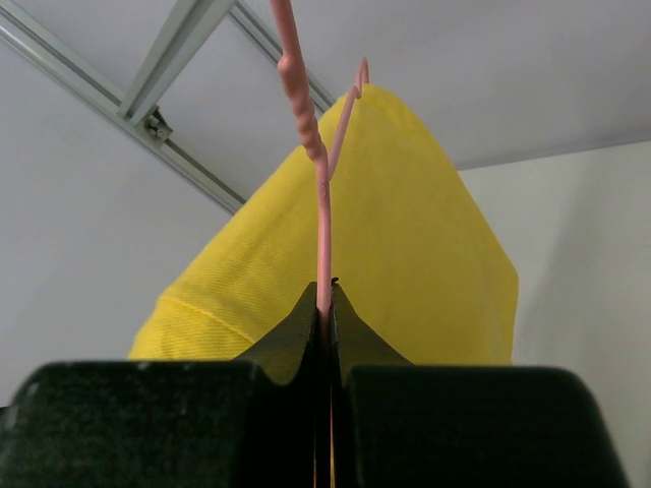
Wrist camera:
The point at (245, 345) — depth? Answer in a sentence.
In this image, the depth of the point at (245, 345) is roughly 5.8in.

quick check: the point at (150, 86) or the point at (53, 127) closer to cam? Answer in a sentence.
Of the two, the point at (150, 86) and the point at (53, 127), the one nearest the camera is the point at (150, 86).

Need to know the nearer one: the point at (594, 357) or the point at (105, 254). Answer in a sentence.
When the point at (594, 357) and the point at (105, 254) are compared by distance to the camera, the closer is the point at (594, 357).

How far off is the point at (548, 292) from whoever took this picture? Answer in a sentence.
Along the camera's viewing axis, the point at (548, 292) is 19.9in out.

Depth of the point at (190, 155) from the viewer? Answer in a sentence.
The camera sees the point at (190, 155) at a depth of 23.7in.

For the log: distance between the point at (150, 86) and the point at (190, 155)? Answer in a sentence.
Measured in 3D, the distance from the point at (150, 86) to the point at (190, 155) is 6.3in.

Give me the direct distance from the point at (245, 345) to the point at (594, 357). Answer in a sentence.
The straight-line distance between the point at (245, 345) and the point at (594, 357) is 16.8in.

